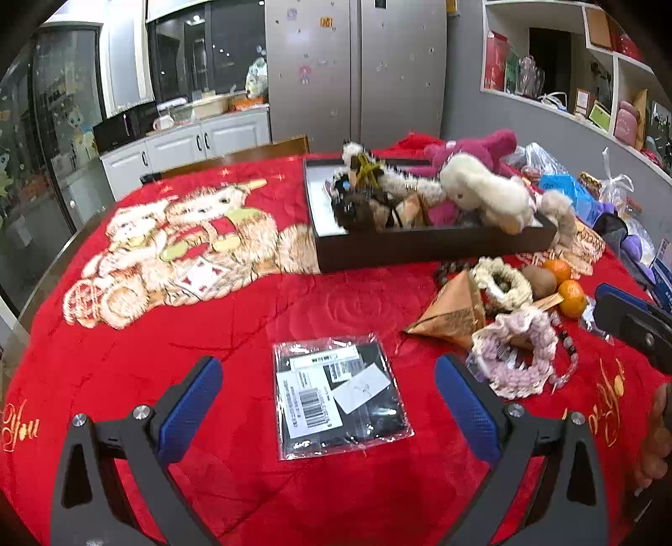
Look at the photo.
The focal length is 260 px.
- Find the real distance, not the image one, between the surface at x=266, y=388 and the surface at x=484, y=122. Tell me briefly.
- The Euclidean distance from the surface at x=266, y=388 to the surface at x=484, y=122 measures 51.9 inches.
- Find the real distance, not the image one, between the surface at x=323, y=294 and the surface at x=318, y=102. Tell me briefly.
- The Euclidean distance from the surface at x=323, y=294 to the surface at x=318, y=102 measures 46.4 inches.
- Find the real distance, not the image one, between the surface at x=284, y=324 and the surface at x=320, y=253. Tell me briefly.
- The Euclidean distance from the surface at x=284, y=324 to the surface at x=320, y=253 measures 2.6 inches.
